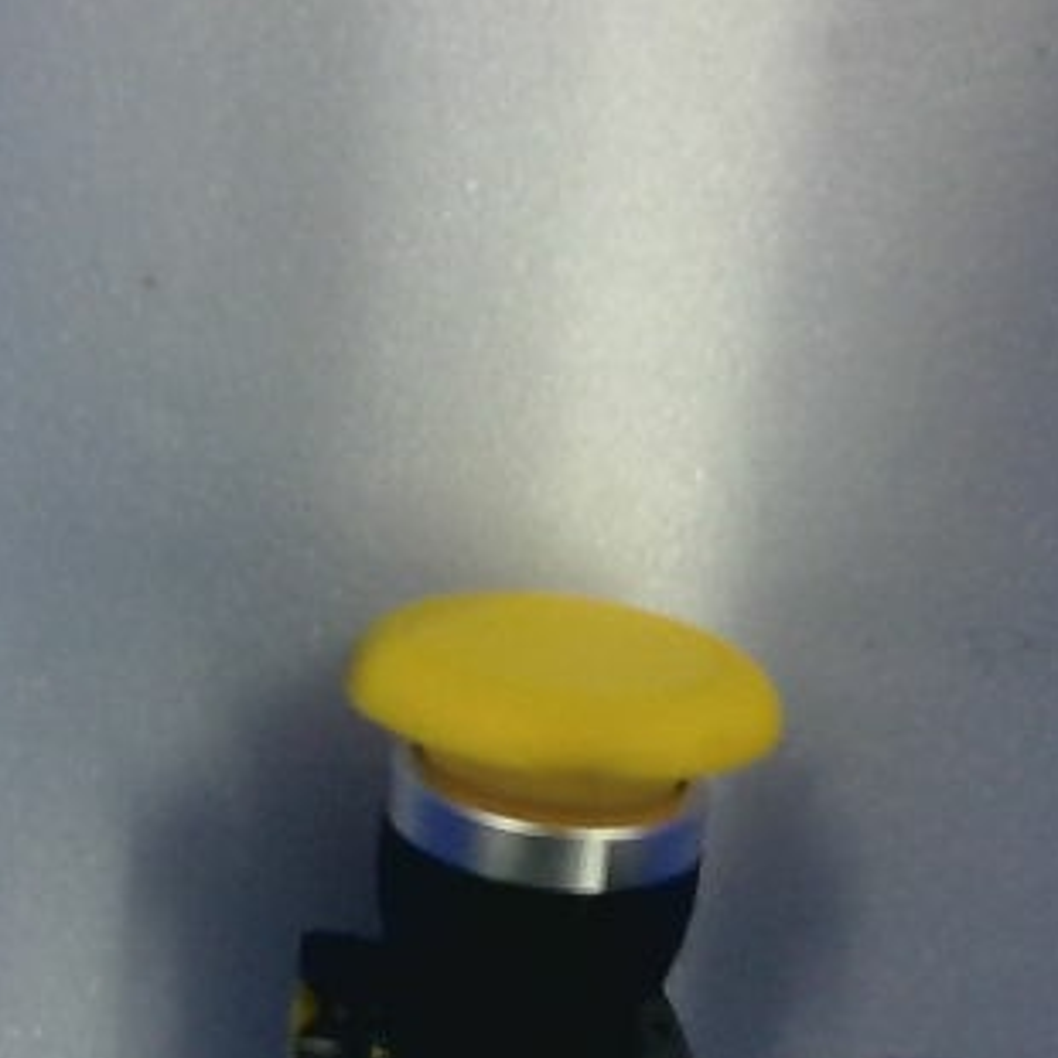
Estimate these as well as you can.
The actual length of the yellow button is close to 0.040 meters.
